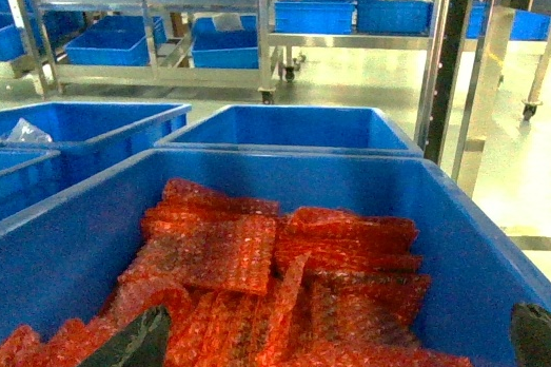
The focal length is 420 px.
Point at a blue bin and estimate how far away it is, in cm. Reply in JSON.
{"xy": [351, 131], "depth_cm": 95.7}
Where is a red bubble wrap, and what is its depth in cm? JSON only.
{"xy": [224, 255], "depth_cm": 40.2}
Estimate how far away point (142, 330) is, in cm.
8.6
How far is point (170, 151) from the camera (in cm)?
51.8
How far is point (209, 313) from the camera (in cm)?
33.4
